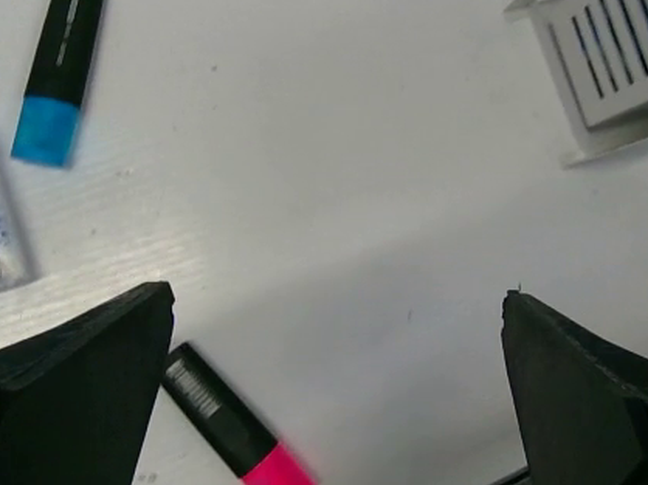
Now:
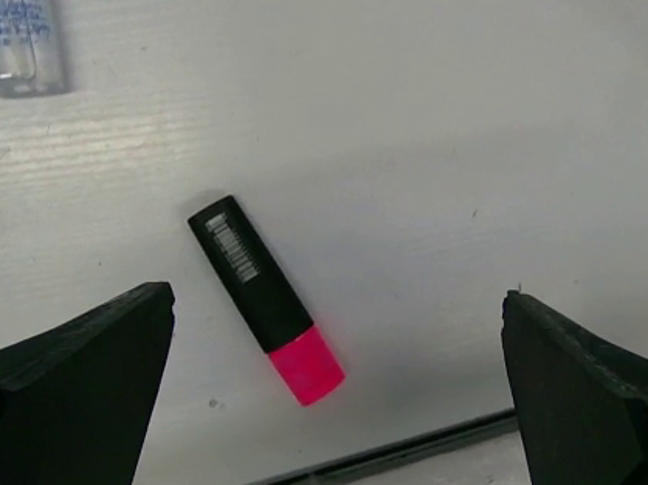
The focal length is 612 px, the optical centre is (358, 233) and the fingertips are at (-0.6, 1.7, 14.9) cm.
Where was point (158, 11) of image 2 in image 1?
[101, 198]
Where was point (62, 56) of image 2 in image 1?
[25, 252]
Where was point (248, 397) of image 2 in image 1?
out of view
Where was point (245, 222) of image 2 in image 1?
[201, 363]
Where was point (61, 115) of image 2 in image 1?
[30, 301]
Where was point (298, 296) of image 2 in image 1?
[259, 419]
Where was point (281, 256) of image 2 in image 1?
[238, 386]
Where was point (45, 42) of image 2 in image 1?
[8, 245]
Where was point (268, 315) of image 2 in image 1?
[235, 442]
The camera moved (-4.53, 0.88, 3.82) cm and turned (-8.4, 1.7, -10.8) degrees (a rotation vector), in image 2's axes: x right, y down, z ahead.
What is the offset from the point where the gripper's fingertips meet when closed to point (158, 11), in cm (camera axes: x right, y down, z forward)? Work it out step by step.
In image 1: (101, 198)
Lens distortion: small
Corrected for the turn = (101, 198) rotated by (8.4, -1.7, 10.8) degrees = (93, 54)
Parallax in x = 93 − 158 = -65 px
Pixels from centre = 93 − 358 = -265 px
Depth = (focal length × move right − pixels from centre × move ahead) / parallax = (612 × (-4.53) − (-265) × 3.82) / (-65) = (-2772.36 − (-1012.3)) / (-65) = -1760.06 / (-65) = 27.1 cm
Right of the camera = (x − centre x) × depth / focal length = (158 − 358) × 27.1 / 612 = -8.9 cm
Down from the camera = (y − centre y) × depth / focal length = (11 − 233) × 27.1 / 612 = -9.8 cm
From the fingertips = (right, down, depth) − fingertips = (-8.9, -9.8, 27.1) − (-0.6, 1.7, 14.9) = (-8.3, -11.5, 12.2) cm
Between the fingers? no
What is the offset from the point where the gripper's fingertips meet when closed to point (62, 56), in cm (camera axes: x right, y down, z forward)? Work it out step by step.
In image 1: (25, 252)
Lens distortion: small
Corrected for the turn = (25, 252) rotated by (8.4, -1.7, 10.8) degrees = (7, 95)
Parallax in x = 7 − 62 = -55 px
Pixels from centre = 7 − 358 = -351 px
Depth = (focal length × move right − pixels from centre × move ahead) / parallax = (612 × (-4.53) − (-351) × 3.82) / (-55) = (-2772.36 − (-1340.82)) / (-55) = -1431.54 / (-55) = 26.0 cm
Right of the camera = (x − centre x) × depth / focal length = (62 − 358) × 26.0 / 612 = -12.6 cm
Down from the camera = (y − centre y) × depth / focal length = (56 − 233) × 26.0 / 612 = -7.5 cm
From the fingertips = (right, down, depth) − fingertips = (-12.6, -7.5, 26.0) − (-0.6, 1.7, 14.9) = (-12.0, -9.2, 11.1) cm
Between the fingers? no
